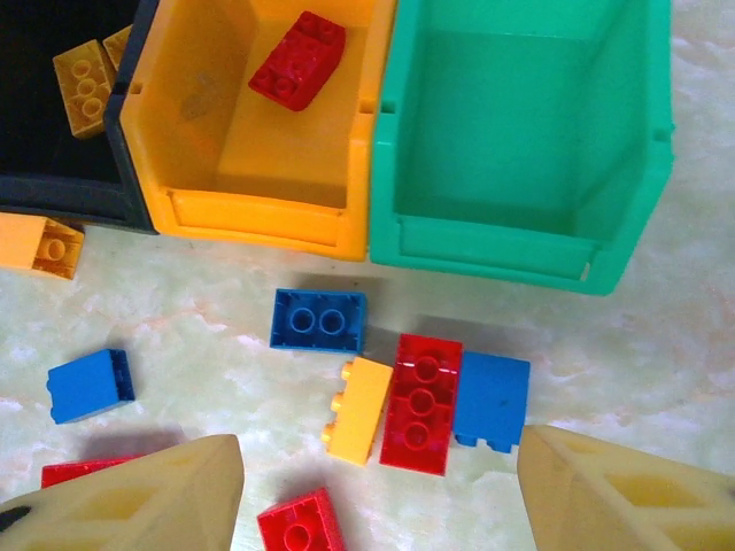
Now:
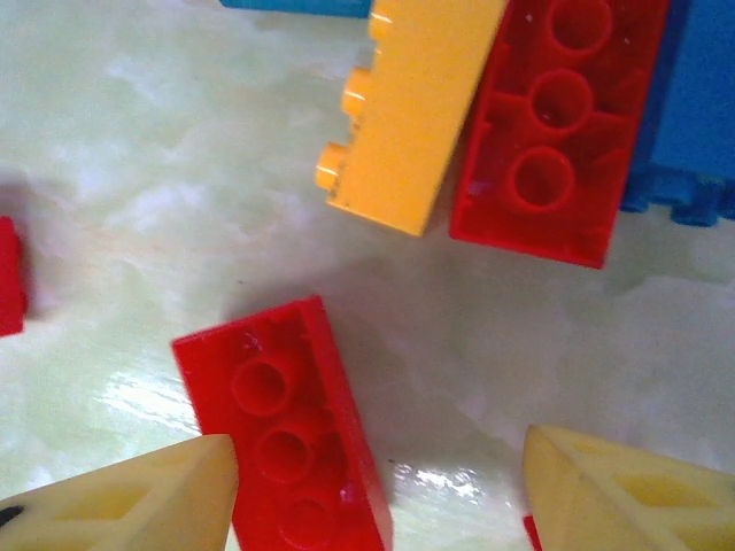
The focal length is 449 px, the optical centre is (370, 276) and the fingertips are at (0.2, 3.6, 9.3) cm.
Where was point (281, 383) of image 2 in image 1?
[306, 536]
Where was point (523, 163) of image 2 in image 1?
[408, 428]
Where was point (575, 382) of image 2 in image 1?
[456, 531]
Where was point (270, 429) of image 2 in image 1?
out of view
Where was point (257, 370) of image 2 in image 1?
[295, 529]
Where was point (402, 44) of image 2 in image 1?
[355, 382]
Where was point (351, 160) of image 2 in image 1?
[335, 431]
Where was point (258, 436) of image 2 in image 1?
out of view
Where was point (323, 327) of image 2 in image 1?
[326, 505]
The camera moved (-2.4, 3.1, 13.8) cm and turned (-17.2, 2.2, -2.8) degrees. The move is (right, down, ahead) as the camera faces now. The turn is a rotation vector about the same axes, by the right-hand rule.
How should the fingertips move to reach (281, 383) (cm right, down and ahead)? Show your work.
In image 1: (306, 536)
Lens distortion: small
With the camera's turn undone = (306, 536) rotated by (17.2, -2.2, 2.8) degrees = (288, 376)
Parallax in x = 288 - 281 = 7 px, too small to triangulate
Depth by eye ~ 10.0 cm
Right of the camera = (x - centre x) * depth / focal length = (281 - 370) * 10.0 / 449 = -2.0 cm
Down from the camera = (y - centre y) * depth / focal length = (383 - 276) * 10.0 / 449 = 2.4 cm
From the fingertips = (right, down, depth) - fingertips = (-2.0, 2.4, 10.0) - (0.2, 3.6, 9.3) = (-2.2, -1.2, 0.7) cm
Between the fingers? maybe
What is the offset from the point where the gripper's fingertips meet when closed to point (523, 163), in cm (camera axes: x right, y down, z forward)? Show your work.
In image 1: (408, 428)
Lens distortion: small
With the camera's turn undone = (408, 428) rotated by (17.2, -2.2, 2.8) degrees = (385, 289)
Parallax in x = 385 - 523 = -138 px
Pixels from centre = 385 - 370 = 15 px
Depth = (focal length * move right - pixels from centre * move ahead) / parallax = (449 * (-2.4) - 15 * 13.8) / (-138) = (-1077.6 - 207) / (-138) = -1284.6 / (-138) = 9.3 cm
Right of the camera = (x - centre x) * depth / focal length = (523 - 370) * 9.3 / 449 = 3.2 cm
Down from the camera = (y - centre y) * depth / focal length = (163 - 276) * 9.3 / 449 = -2.3 cm
From the fingertips = (right, down, depth) - fingertips = (3.2, -2.3, 9.3) - (0.2, 3.6, 9.3) = (3.0, -5.9, 0.0) cm
Between the fingers? no
